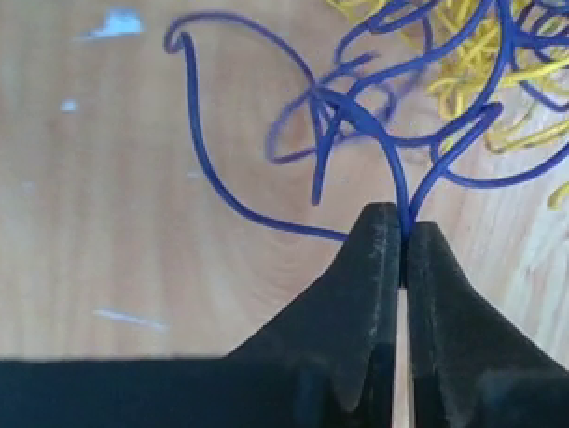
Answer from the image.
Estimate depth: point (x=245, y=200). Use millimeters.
I'd say 250 millimeters.
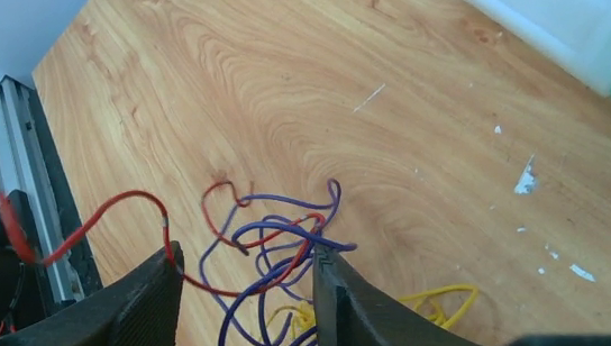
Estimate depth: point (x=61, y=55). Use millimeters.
I'd say 505 millimeters.
